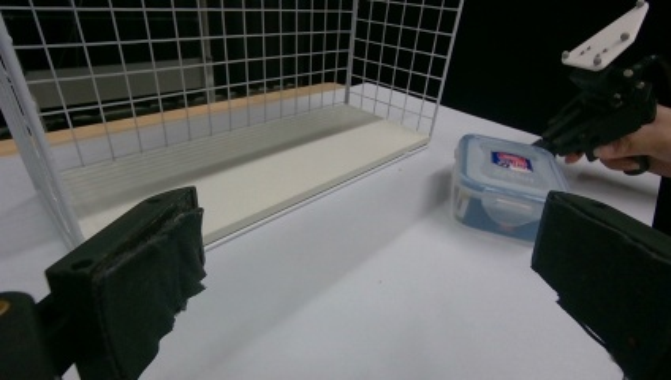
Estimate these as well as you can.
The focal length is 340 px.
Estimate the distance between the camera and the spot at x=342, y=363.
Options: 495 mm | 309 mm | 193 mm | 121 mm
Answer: 193 mm
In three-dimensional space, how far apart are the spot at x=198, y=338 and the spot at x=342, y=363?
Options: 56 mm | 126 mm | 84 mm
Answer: 84 mm
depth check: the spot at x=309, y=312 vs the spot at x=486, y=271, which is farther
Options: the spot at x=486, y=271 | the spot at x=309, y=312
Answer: the spot at x=486, y=271
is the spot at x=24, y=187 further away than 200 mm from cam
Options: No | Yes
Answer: Yes
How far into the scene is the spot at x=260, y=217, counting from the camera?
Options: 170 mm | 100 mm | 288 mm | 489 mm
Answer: 288 mm
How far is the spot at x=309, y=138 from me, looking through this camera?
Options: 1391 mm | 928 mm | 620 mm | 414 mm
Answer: 414 mm
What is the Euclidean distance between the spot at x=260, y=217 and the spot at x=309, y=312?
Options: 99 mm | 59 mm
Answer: 99 mm
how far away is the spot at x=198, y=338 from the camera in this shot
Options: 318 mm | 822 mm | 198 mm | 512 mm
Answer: 198 mm
